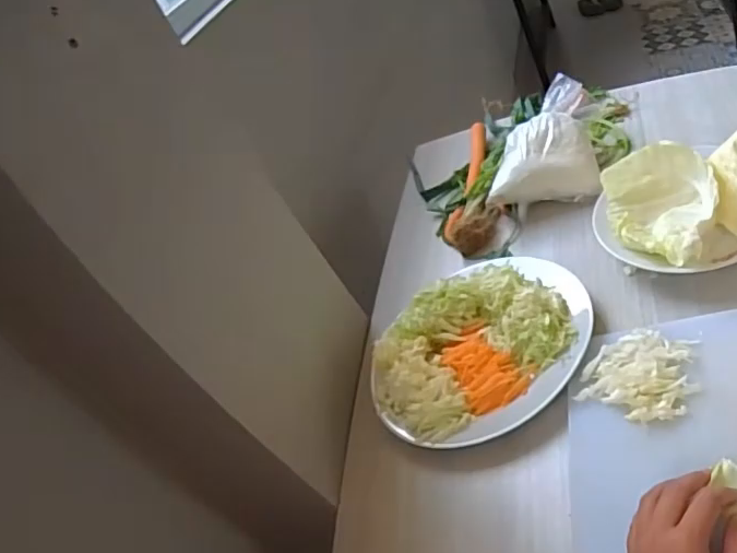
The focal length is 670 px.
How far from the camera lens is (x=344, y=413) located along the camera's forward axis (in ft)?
2.291

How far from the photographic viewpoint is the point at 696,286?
58.2cm

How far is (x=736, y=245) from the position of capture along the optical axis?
58.3cm

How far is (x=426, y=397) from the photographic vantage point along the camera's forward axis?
1.974 ft

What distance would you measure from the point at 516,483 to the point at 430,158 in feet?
1.940

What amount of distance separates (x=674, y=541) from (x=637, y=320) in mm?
260

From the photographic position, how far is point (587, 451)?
507 mm

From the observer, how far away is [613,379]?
0.524 meters

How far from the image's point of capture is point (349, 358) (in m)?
0.742

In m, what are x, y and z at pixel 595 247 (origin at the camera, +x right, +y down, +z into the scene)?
(0.235, -0.034, 0.681)

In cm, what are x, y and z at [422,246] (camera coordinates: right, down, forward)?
(6.6, -3.5, 83.4)

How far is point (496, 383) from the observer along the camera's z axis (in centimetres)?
58.8

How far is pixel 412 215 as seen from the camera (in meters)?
0.899

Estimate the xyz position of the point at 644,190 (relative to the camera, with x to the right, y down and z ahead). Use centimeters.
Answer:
(27.7, -9.6, 65.3)
